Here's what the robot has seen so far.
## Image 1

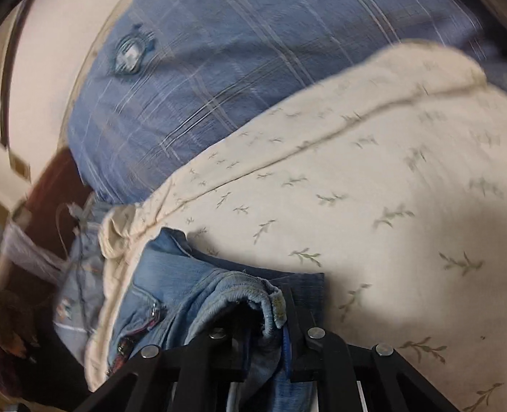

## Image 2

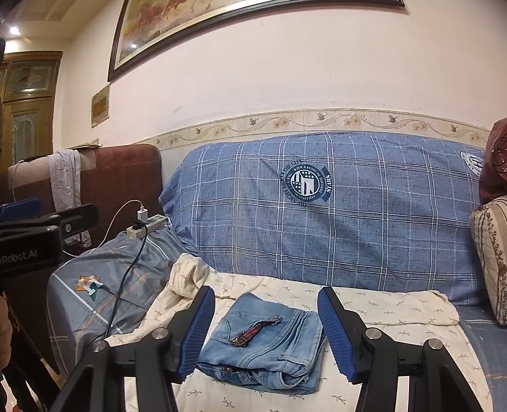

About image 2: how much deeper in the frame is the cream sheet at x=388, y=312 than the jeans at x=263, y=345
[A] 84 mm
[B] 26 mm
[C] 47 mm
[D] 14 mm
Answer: [A]
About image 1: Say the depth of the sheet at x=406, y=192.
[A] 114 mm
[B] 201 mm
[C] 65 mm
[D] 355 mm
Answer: [A]
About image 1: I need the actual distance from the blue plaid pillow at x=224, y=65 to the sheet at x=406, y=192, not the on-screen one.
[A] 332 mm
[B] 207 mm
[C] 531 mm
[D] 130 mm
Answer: [A]
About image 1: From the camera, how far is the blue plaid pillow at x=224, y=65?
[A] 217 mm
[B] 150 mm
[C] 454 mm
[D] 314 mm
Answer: [D]
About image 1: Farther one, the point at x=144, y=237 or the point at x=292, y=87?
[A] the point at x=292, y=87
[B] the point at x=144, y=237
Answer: [B]
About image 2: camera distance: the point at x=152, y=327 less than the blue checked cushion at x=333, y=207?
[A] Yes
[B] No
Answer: [A]
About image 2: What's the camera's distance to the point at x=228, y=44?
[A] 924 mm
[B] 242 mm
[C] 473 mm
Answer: [A]
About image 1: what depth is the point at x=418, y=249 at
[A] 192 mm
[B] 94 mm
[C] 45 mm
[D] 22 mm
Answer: [B]
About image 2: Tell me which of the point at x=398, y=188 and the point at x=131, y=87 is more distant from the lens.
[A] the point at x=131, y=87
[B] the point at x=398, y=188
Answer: [A]
